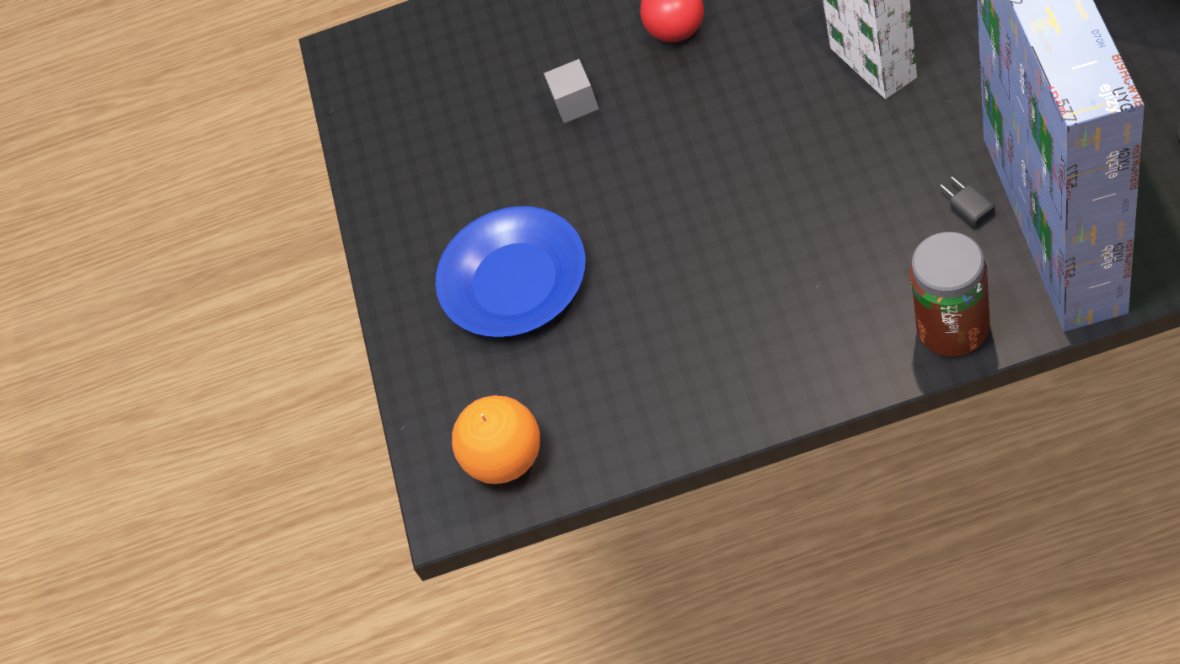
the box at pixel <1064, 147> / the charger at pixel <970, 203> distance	0.28 m.
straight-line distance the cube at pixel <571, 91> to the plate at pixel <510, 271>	0.19 m.
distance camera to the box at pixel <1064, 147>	1.29 m.
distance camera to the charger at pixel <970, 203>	1.57 m.
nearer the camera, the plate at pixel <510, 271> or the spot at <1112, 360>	The plate at pixel <510, 271>.
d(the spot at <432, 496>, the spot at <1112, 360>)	1.21 m.
